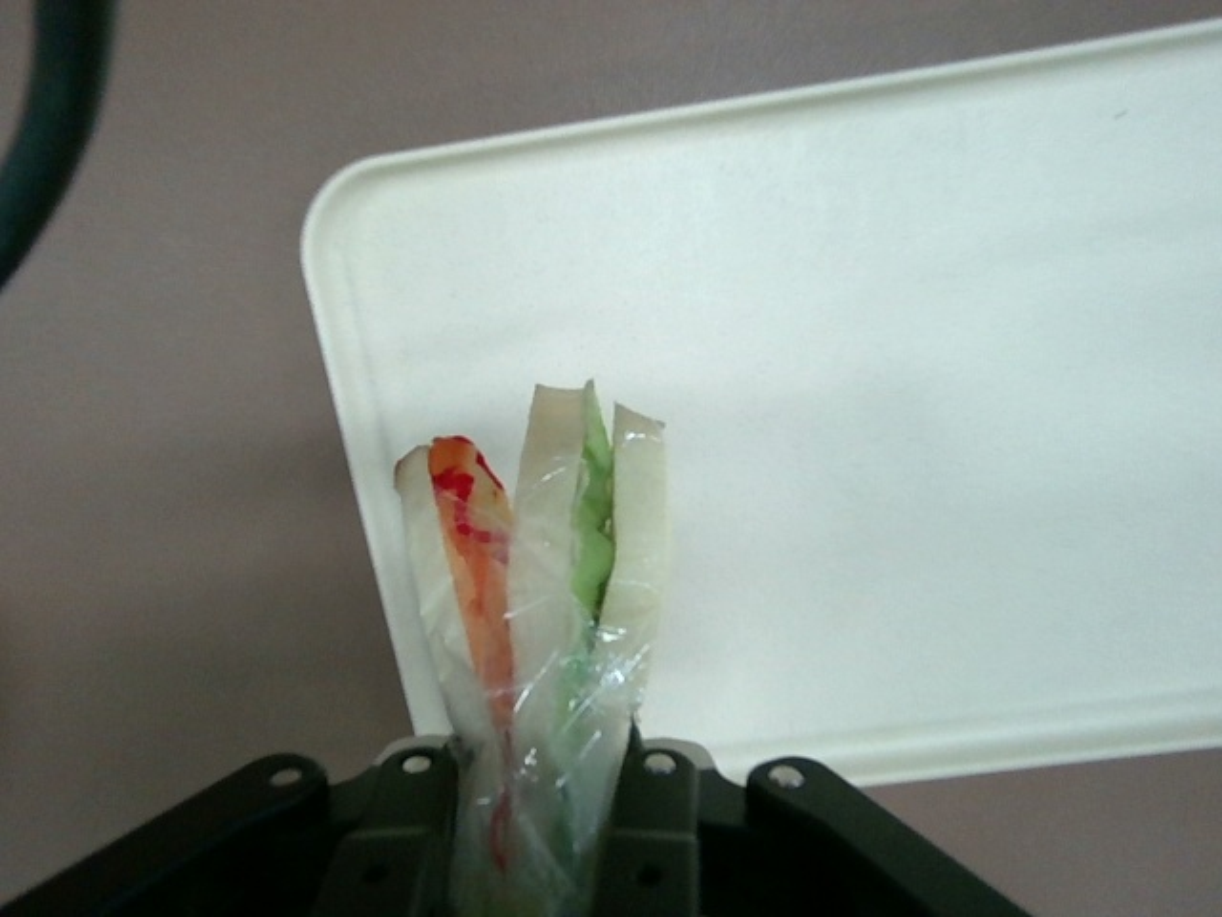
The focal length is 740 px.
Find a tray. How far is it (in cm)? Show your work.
Location: (909, 306)
Edge pixels: (754, 97), (865, 782)
Span in the image = √((865 − 754)² + (782 − 97)²) = 694 px
Actual span ≈ 28.2 cm
Depth = focal length × actual span / span in the image = 740 × 28.2 / 694 = 30.1 cm
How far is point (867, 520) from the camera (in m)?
0.297
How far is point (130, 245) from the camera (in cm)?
28.0
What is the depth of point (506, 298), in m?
0.279
